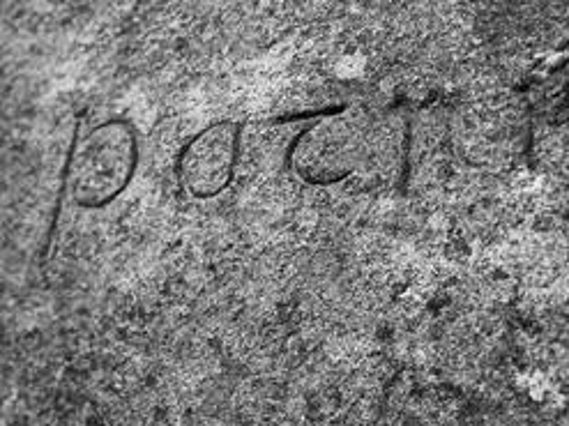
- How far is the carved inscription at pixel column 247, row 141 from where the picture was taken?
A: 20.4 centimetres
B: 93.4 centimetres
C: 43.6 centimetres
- B: 93.4 centimetres
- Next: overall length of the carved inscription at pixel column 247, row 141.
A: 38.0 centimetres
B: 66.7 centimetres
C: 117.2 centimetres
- A: 38.0 centimetres
